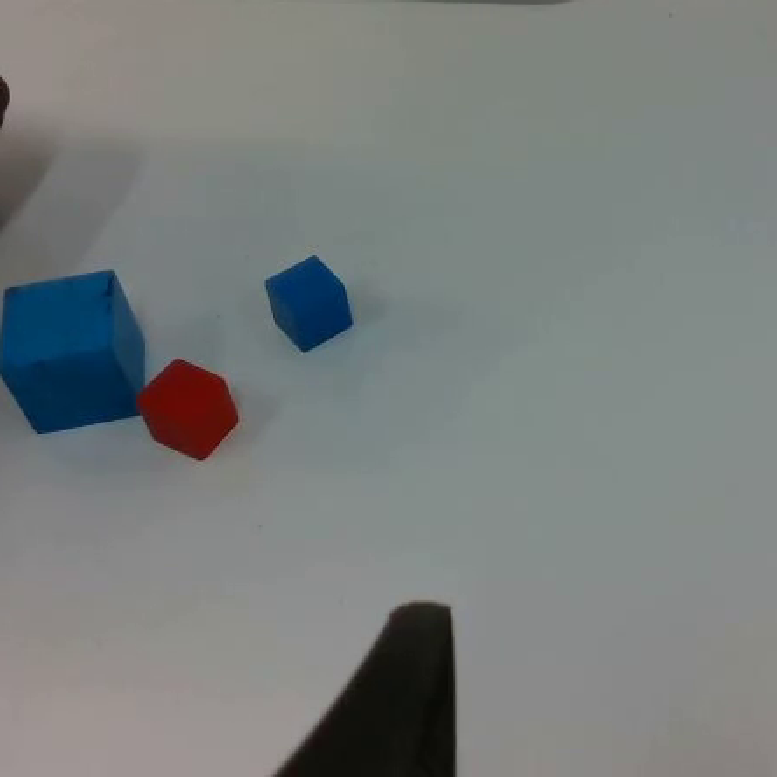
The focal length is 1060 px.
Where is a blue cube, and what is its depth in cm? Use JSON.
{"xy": [70, 338], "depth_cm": 46.7}
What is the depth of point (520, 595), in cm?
43.2
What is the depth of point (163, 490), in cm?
47.5
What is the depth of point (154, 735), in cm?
40.2
